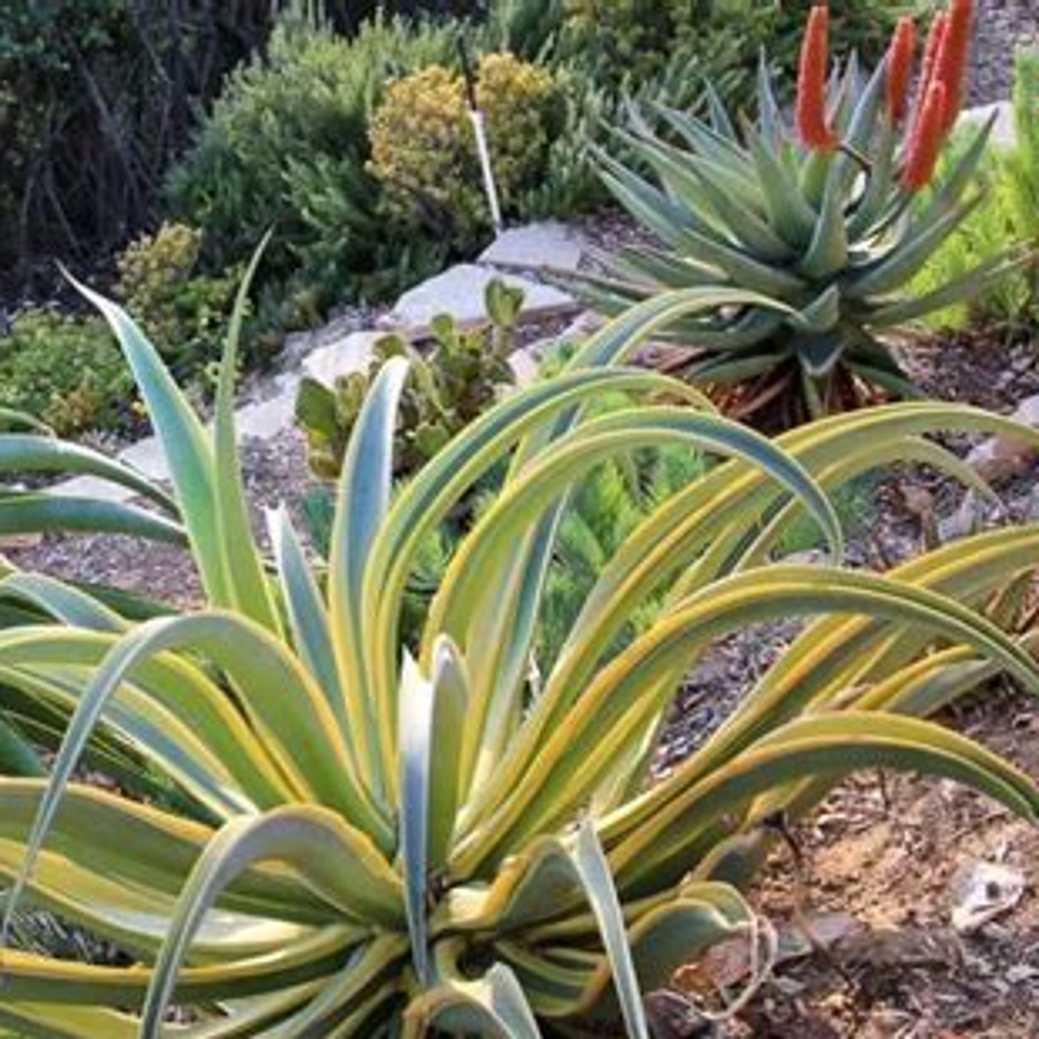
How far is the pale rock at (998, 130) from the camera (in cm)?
535.2
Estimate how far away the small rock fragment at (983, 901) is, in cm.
231.8
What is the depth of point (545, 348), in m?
4.816
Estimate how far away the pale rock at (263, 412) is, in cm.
522.7
